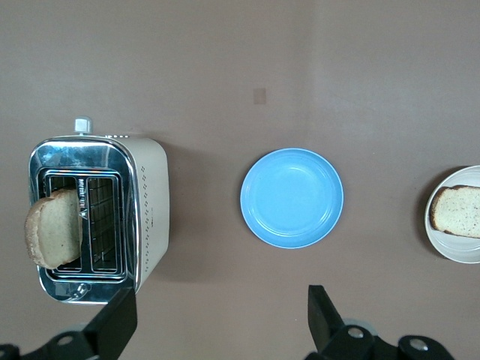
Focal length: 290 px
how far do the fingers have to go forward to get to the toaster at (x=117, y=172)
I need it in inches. Around 9.3 in.
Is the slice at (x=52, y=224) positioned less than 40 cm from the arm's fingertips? Yes.
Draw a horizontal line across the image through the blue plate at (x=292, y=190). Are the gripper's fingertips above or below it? Below.
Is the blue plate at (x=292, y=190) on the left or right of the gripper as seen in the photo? Right.
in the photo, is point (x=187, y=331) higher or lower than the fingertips Lower.
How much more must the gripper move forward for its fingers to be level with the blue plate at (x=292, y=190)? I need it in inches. Around 16.2 in.
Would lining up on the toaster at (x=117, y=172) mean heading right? No.
